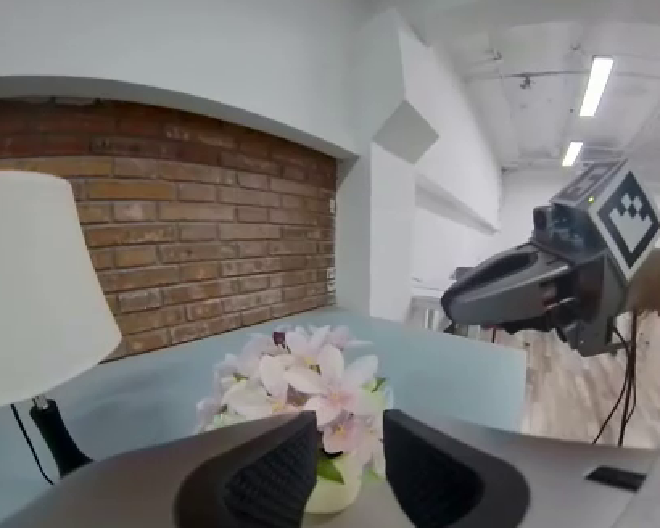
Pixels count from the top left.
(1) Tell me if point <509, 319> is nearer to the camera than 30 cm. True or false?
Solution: true
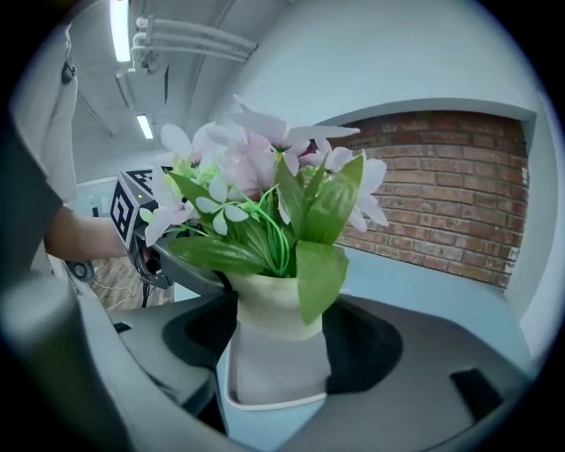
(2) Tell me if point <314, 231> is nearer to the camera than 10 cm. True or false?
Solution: true
